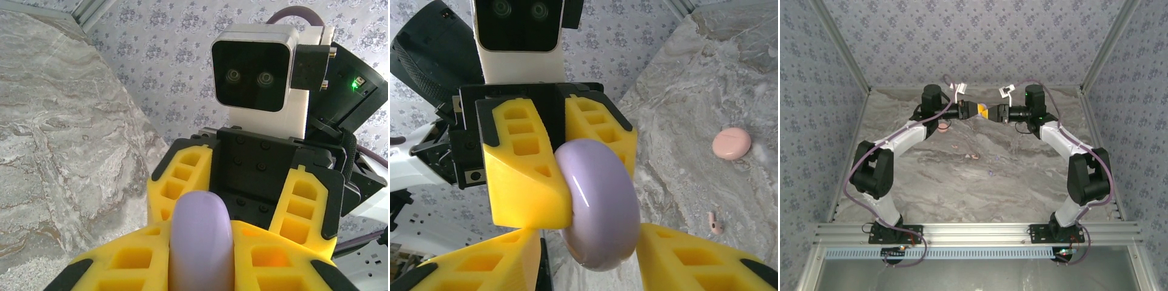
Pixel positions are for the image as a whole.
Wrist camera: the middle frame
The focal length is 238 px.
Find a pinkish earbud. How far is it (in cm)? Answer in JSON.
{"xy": [715, 223], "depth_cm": 29.8}
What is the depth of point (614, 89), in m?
0.750
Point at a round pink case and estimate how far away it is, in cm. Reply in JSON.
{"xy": [731, 143], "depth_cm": 32.8}
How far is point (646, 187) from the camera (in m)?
0.443
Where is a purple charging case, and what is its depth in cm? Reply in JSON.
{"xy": [596, 203], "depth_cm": 7.1}
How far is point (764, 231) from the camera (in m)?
0.265
